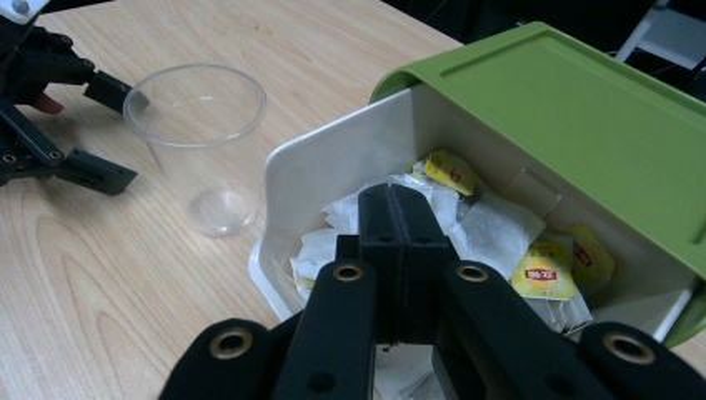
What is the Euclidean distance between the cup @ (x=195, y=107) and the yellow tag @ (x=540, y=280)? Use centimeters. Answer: Approximately 21.8 cm.
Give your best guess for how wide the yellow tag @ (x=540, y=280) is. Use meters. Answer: Approximately 0.025 m.
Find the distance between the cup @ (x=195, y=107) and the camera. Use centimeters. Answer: Approximately 22.2 cm.
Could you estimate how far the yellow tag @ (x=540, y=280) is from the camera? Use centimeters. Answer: Approximately 18.0 cm.
